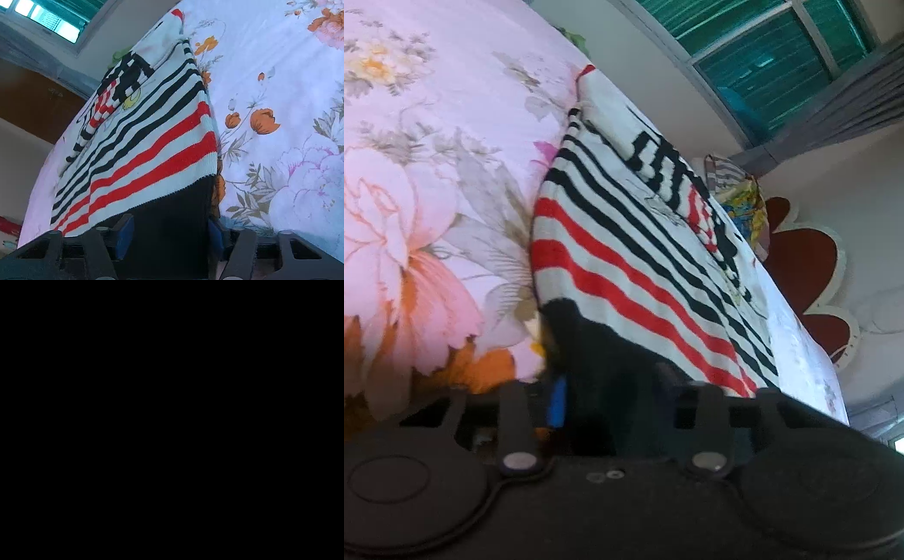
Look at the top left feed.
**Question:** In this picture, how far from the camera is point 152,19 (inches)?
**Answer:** 69.9 in

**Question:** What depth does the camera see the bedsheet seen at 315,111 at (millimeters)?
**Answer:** 122 mm

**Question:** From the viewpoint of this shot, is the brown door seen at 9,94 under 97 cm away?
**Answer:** nope

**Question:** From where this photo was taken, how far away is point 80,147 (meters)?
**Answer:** 0.475 m

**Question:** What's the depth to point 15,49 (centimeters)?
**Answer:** 151.5 cm

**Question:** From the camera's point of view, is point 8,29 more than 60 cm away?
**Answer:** yep

